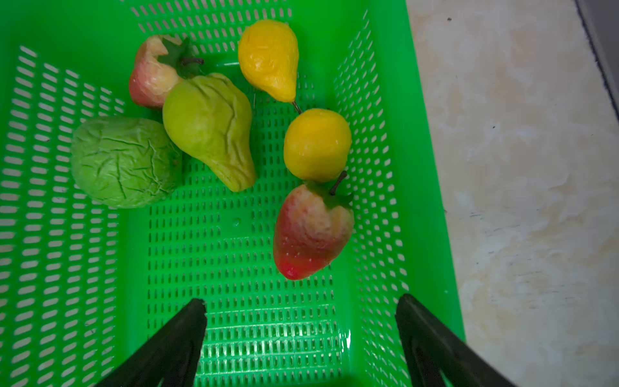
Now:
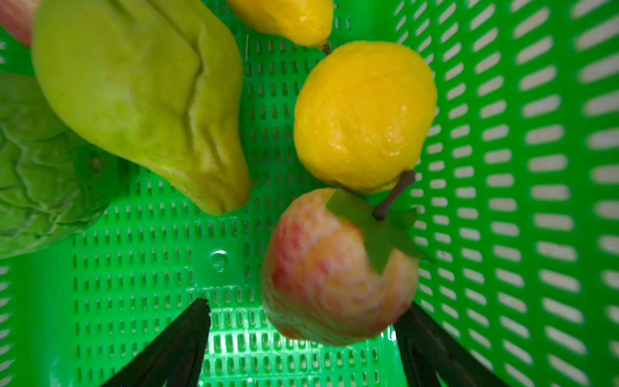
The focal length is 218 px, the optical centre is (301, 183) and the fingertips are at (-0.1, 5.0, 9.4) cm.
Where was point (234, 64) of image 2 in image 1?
[248, 112]
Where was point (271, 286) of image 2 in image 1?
[279, 225]
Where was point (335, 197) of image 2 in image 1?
[309, 184]
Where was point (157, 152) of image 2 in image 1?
[211, 152]
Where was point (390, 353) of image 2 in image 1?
[339, 277]
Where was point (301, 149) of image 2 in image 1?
[288, 160]
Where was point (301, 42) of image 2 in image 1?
[280, 100]
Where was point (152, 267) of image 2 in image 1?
[196, 226]
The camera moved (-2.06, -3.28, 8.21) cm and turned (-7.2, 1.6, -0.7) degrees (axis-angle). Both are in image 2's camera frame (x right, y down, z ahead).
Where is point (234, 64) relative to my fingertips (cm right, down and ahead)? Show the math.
In image 1: (248, 112)
Lens distortion: small, but non-square pixels can throw off triangulation
Depth by eye ≈ 8.5 cm
Right of the camera ≈ -2.6 cm
Down from the camera ≈ -4.3 cm
From the fingertips = (right, down, depth) - fingertips = (-2.6, -4.3, 8.5) - (-0.1, 5.0, 9.4) = (-2.5, -9.3, -0.9) cm
Would the fingertips close on that exact spot? no
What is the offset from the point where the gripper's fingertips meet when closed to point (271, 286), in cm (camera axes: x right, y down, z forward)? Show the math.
In image 1: (279, 225)
Lens distortion: small
Without the rotation = (279, 225) rotated by (7.2, -1.6, 0.7) degrees = (273, 197)
Parallax in y = 197 - 286 = -89 px
Pixels from centre = 197 - 183 = 14 px
Depth = (focal length · move down - pixels from centre · move ahead) / parallax = (218 · (-3.28) - 14 · 8.21) / (-89) = (-715.04 - 114.94) / (-89) = -829.98 / (-89) = 9.3 cm
Right of the camera ≈ -1.2 cm
Down from the camera ≈ 4.1 cm
From the fingertips = (right, down, depth) - fingertips = (-1.2, 4.1, 9.3) - (-0.1, 5.0, 9.4) = (-1.1, -0.9, -0.1) cm
Would the fingertips close on that exact spot? yes
